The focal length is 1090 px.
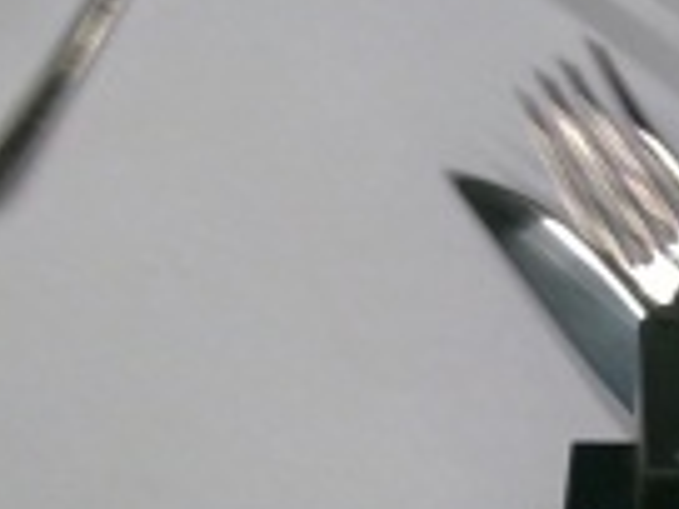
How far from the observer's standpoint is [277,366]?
210 mm

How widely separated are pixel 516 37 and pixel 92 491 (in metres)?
0.125

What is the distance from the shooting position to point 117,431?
8.37 inches

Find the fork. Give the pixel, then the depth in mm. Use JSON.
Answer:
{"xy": [636, 192], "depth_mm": 206}

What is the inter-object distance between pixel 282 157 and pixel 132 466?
71 millimetres

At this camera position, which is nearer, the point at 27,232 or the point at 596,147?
the point at 596,147

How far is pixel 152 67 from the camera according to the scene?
0.266 meters

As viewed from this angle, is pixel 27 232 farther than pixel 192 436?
Yes

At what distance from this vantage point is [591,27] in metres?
0.233

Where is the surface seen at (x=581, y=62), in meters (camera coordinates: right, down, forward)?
(0.051, -0.041, 0.229)

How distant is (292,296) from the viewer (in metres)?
0.217

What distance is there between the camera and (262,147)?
0.242 m

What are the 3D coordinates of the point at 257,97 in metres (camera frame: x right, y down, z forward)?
(-0.016, -0.034, 0.251)

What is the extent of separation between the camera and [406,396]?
0.197 m

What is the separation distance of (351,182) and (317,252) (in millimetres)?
18

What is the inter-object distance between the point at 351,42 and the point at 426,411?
0.096 metres

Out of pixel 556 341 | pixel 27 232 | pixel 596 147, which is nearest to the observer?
pixel 556 341

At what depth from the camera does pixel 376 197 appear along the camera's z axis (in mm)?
225
